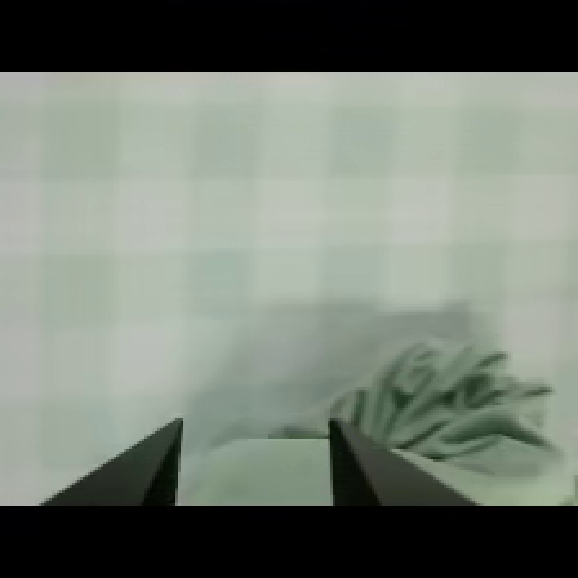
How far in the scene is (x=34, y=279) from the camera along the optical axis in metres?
0.336

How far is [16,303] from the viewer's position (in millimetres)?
337

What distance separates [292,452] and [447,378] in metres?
0.107

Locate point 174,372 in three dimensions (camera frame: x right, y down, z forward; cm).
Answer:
(-4.6, 3.1, 35.7)

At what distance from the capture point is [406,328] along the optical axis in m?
0.379

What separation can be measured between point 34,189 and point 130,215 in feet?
0.175

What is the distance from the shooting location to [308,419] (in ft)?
1.220

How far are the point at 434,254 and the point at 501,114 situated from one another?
100 mm

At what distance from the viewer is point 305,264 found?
1.195 ft

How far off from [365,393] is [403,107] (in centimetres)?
18.0

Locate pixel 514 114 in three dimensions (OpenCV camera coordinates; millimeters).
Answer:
(170, -133, 384)

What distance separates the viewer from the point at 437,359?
37.1 cm

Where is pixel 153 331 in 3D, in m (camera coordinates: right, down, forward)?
(-0.058, 0.006, 0.353)

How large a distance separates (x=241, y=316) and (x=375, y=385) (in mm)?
95

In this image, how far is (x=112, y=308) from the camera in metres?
0.347

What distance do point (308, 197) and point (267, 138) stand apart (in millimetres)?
43

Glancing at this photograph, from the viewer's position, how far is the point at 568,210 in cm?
39.5

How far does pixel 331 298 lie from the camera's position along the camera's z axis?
369 mm
